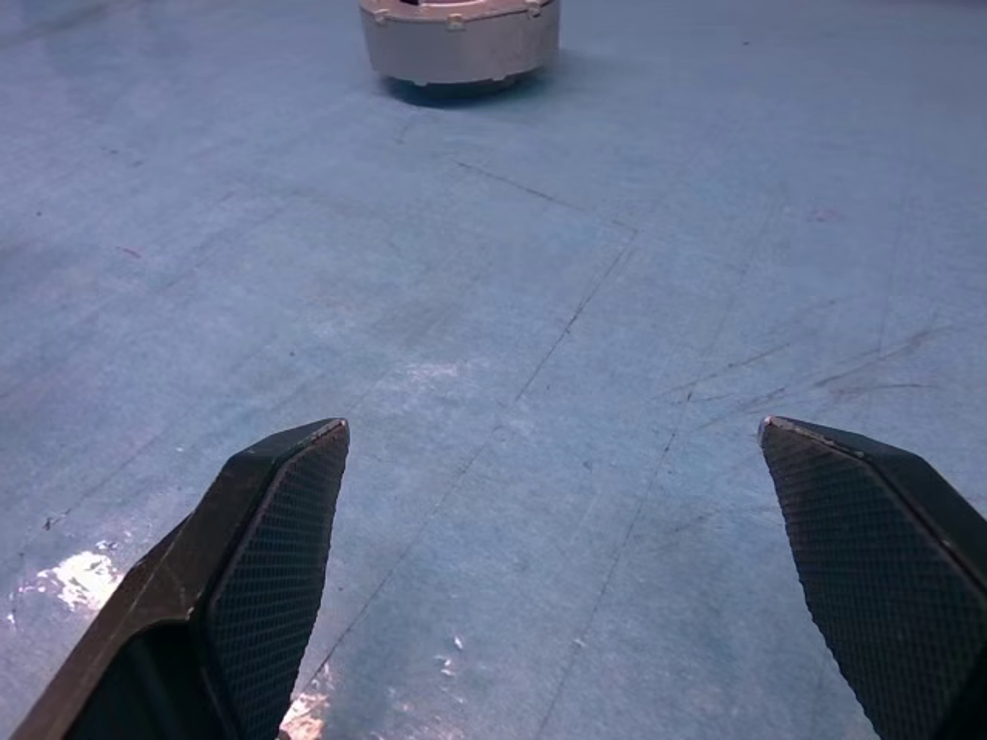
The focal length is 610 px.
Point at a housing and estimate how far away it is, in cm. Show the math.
Pixel: (458, 39)
Endpoints: (366, 43), (557, 43)
Apparent size = 557 - 366 = 191 px
Physical size ~ 9.0 cm
Distance from the camera = focal length * physical size / apparent size = 610 * 9.0 / 191 = 28.7 cm
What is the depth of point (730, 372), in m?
0.158
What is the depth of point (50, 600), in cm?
12.1
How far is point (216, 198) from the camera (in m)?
0.232
